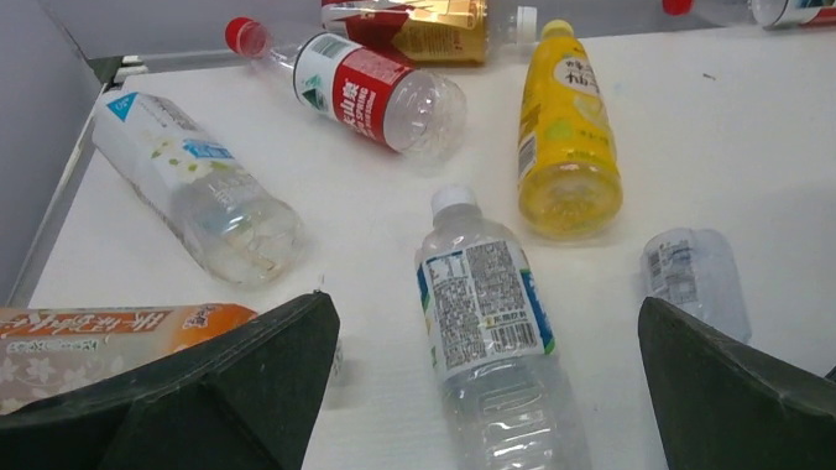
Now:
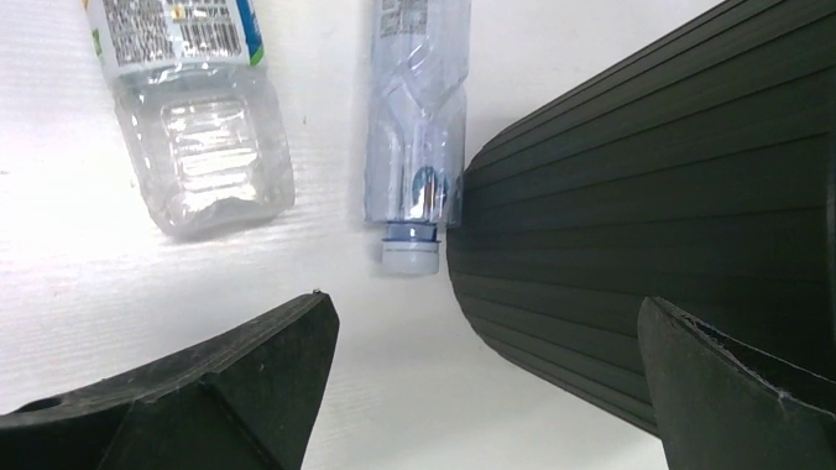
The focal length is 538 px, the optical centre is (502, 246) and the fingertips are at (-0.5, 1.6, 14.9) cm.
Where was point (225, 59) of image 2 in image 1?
[525, 352]
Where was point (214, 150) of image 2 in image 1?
[518, 434]
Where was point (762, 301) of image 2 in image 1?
out of view
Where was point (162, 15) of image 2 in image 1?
[478, 325]
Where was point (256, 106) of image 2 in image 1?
[552, 389]
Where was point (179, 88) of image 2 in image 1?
[490, 381]
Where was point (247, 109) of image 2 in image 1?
[545, 392]
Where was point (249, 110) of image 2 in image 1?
[546, 393]
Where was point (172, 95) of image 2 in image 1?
[485, 388]
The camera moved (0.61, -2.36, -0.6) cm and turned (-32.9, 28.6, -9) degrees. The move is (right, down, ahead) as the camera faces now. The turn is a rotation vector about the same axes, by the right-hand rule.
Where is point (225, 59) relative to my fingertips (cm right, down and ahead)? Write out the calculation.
Same point in image 1: (525, 352)
Lens distortion: small
Corrected for the turn = (525, 352) rotated by (32.9, -28.6, 9) degrees = (230, -4)
Shift in y = -4 − 59 = -63 px
Pixels from centre = -4 − 246 = -250 px
Depth = (focal length × move down − pixels from centre × move ahead) ÷ shift = (538 × (-2.36) − (-250) × (-0.6)) ÷ (-63) = (-1269.68 − 150) ÷ (-63) = -1419.68 ÷ (-63) = 22.5 cm
Right of the camera = (x − centre x) × depth ÷ focal length = (225 − 502) × 22.5 ÷ 538 = -11.6 cm
Down from the camera = (y − centre y) × depth ÷ focal length = (59 − 246) × 22.5 ÷ 538 = -7.8 cm
From the fingertips = (right, down, depth) − fingertips = (-11.6, -7.8, 22.5) − (-0.5, 1.6, 14.9) = (-11.1, -9.4, 7.6) cm
Would the fingertips close on that exact spot? no
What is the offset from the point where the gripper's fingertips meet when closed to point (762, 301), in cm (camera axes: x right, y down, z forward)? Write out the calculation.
Same point in image 1: out of view, so can't triangulate
Depth ≈ 13.1 cm
Right of the camera = (x − centre x) × depth ÷ focal length = (762 − 502) × 13.1 ÷ 538 = 6.3 cm
Down from the camera = (y − centre y) × depth ÷ focal length = (301 − 246) × 13.1 ÷ 538 = 1.3 cm
From the fingertips = (right, down, depth) − fingertips = (6.3, 1.3, 13.1) − (-0.5, 1.6, 14.9) = (6.8, -0.3, -1.8) cm
Would the fingertips close on that exact spot? no
